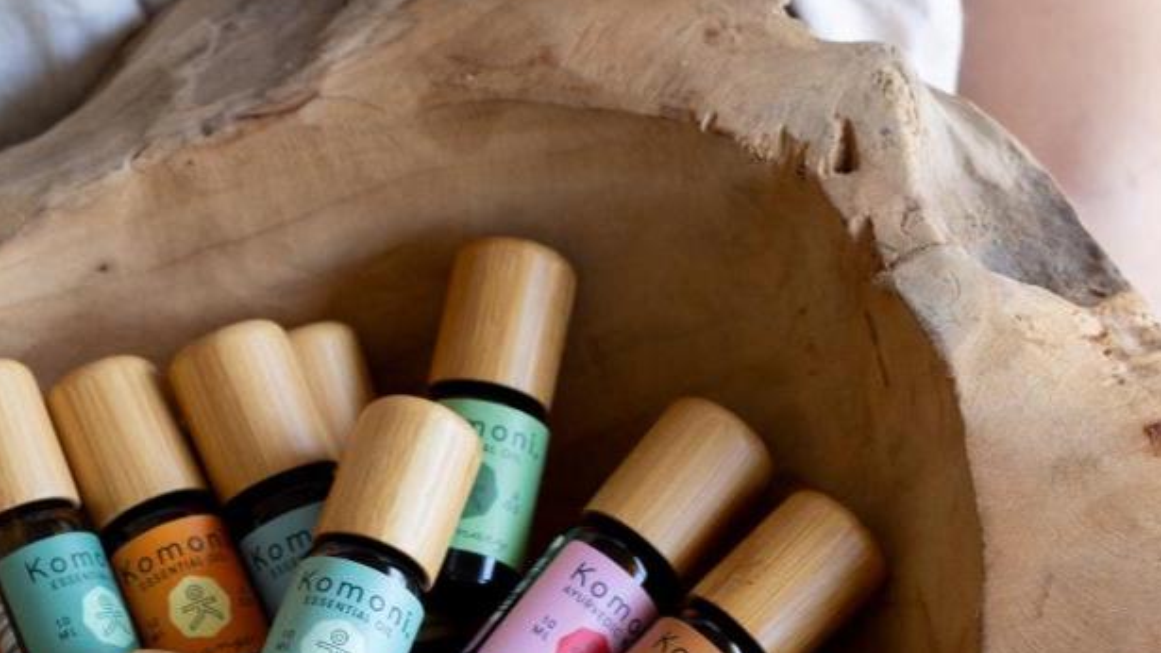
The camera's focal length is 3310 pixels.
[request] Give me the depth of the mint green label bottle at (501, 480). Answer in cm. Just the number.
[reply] 64
